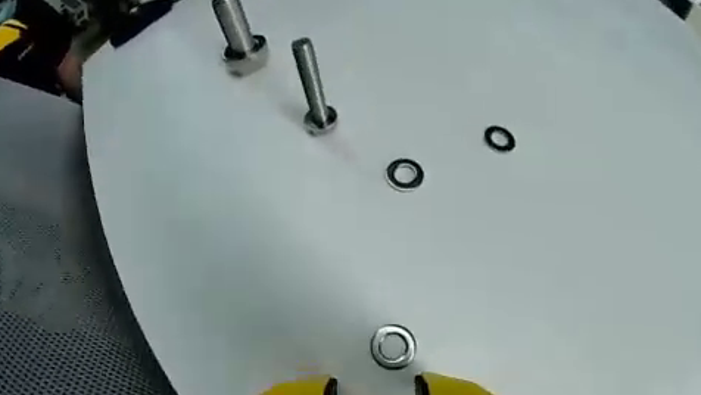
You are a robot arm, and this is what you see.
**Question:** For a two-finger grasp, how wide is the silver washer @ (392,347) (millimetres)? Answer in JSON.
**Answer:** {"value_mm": 20}

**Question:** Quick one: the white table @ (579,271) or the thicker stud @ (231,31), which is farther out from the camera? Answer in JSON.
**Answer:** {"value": "thicker stud"}

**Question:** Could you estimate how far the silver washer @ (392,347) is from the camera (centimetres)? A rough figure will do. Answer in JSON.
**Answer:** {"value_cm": 13}

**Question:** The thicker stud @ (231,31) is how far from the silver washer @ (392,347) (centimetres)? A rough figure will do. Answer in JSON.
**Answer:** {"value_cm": 22}

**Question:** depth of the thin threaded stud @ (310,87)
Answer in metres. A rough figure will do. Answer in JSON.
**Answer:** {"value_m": 0.14}

